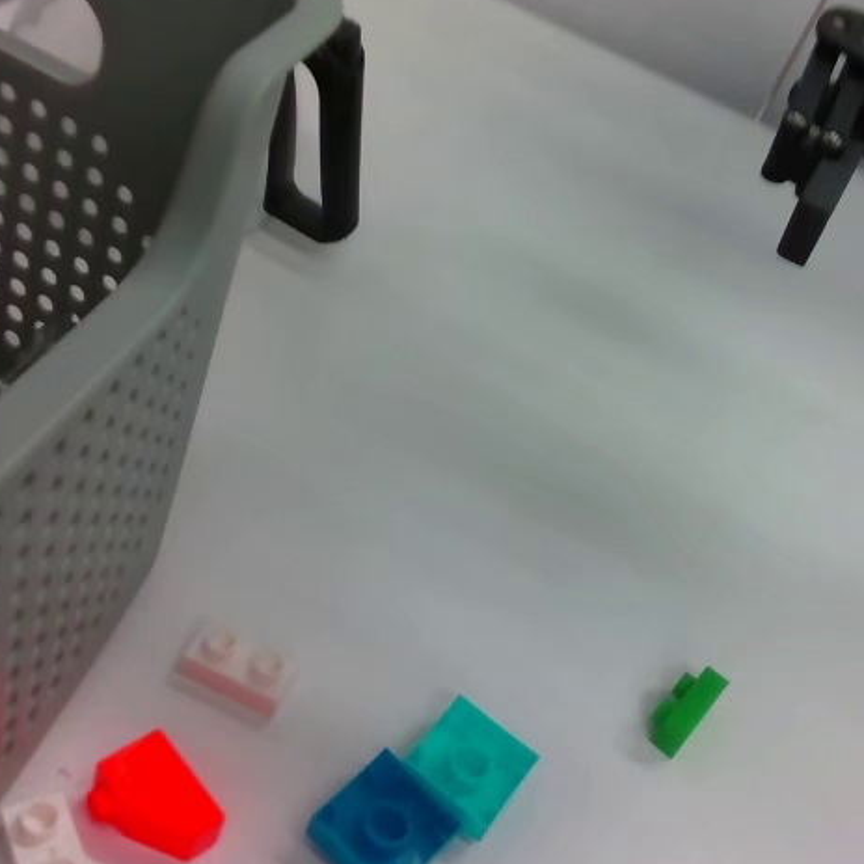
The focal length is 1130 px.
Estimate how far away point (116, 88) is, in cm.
30.3
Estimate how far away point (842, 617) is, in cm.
45.9
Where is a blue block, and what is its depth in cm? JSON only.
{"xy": [473, 764], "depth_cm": 34.3}
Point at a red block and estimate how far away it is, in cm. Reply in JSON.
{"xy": [146, 796], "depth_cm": 29.7}
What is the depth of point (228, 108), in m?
0.211
